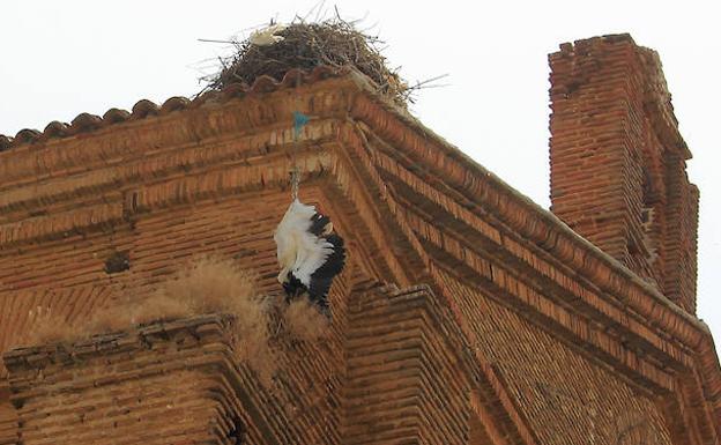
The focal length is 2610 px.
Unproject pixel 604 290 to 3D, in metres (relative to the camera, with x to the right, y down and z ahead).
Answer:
(1.56, 0.43, 16.64)

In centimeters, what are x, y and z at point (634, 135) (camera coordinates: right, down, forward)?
(206, -65, 1961)

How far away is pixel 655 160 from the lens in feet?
66.8

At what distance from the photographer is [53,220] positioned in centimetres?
1518

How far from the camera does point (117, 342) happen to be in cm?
1265

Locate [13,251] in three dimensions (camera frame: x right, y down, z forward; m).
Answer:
(-2.02, 0.17, 15.20)

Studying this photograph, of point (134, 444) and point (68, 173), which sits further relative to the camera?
point (68, 173)

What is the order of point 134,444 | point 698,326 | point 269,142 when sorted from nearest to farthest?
point 134,444 < point 269,142 < point 698,326

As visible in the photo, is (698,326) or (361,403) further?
(698,326)

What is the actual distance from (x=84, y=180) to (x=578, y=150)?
5274mm

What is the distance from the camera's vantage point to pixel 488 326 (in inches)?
615

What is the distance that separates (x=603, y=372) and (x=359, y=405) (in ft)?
10.7

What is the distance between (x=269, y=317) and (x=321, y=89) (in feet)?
5.76

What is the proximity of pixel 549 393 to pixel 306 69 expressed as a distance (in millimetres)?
2546

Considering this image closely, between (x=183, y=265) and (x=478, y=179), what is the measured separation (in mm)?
2134

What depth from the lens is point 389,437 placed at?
13695 millimetres

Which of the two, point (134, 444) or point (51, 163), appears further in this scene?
point (51, 163)

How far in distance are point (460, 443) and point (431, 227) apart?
172 centimetres

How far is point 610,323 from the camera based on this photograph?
1669 cm

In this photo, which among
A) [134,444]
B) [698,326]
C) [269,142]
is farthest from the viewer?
[698,326]

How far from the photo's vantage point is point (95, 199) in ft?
49.7

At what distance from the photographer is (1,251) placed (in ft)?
49.9

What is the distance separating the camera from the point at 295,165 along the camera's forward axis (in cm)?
1457
